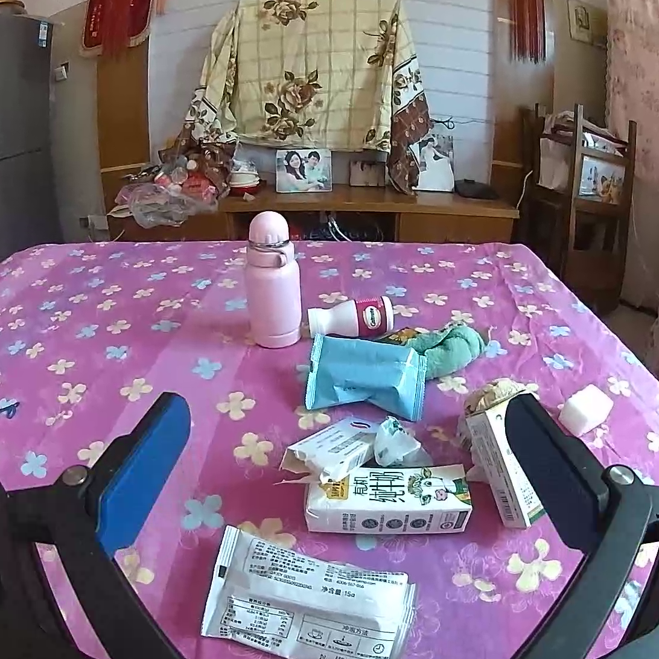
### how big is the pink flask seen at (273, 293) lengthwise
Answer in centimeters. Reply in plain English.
About 17cm.

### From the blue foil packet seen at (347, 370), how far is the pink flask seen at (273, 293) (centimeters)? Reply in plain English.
Around 13cm, point to point.

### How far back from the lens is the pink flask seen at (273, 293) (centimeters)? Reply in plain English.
About 44cm from the camera.

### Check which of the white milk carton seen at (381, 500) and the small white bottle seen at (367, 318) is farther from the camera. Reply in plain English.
The small white bottle is the farther one.

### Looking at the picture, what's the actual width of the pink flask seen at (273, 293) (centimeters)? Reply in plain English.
Close to 7cm.

